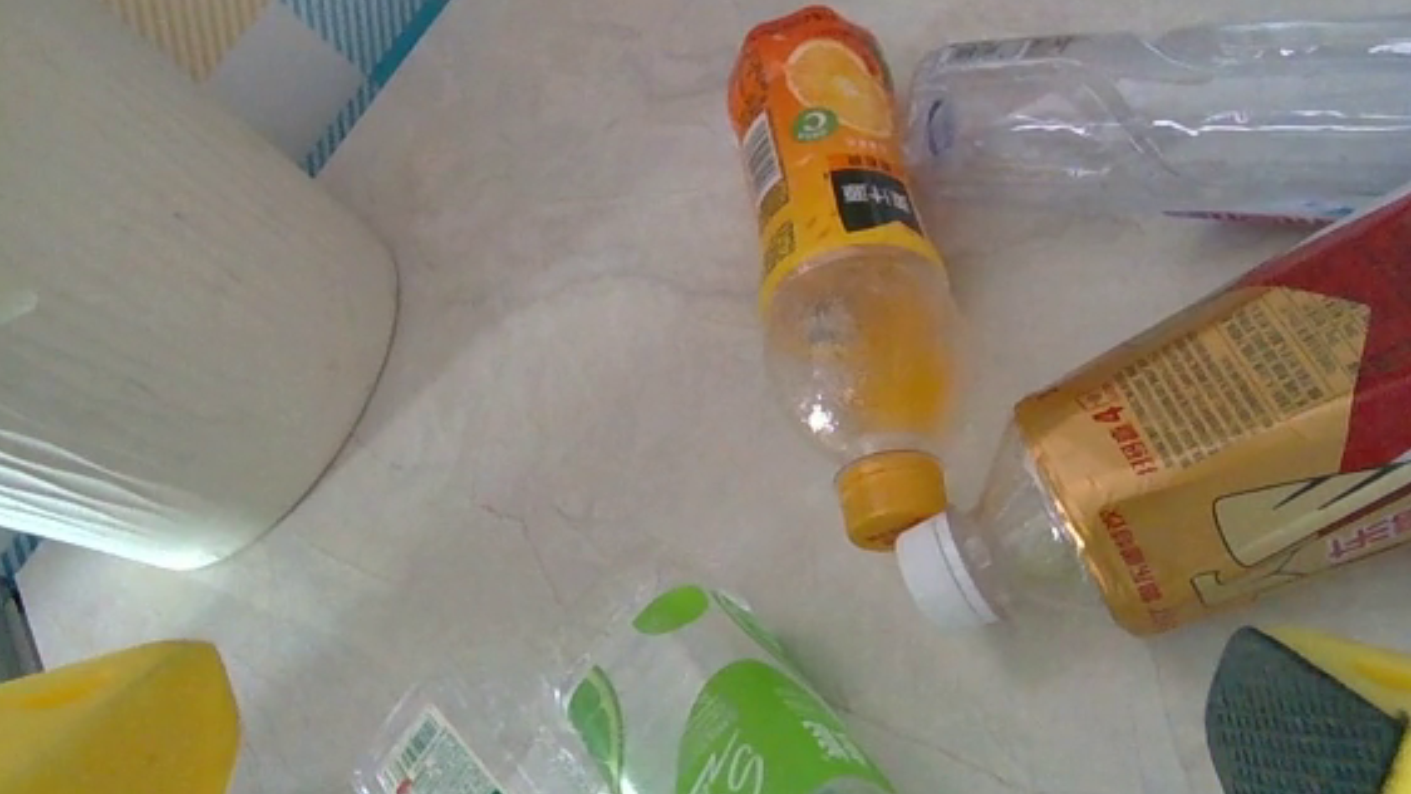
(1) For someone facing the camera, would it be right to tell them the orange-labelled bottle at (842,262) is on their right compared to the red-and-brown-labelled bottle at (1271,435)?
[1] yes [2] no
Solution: [1]
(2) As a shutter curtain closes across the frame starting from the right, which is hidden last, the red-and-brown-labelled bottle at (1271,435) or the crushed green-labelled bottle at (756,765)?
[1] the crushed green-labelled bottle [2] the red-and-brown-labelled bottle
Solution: [1]
